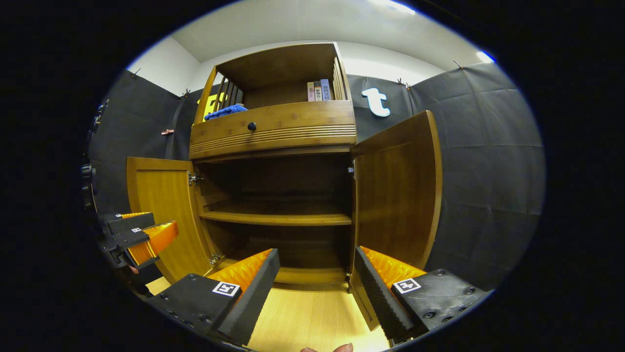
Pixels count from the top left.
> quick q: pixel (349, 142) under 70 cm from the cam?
Yes.
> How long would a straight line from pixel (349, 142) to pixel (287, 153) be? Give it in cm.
17.4 cm.
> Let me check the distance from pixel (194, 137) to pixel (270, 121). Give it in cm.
30.8 cm.
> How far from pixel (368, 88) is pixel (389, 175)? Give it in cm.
114.3 cm.
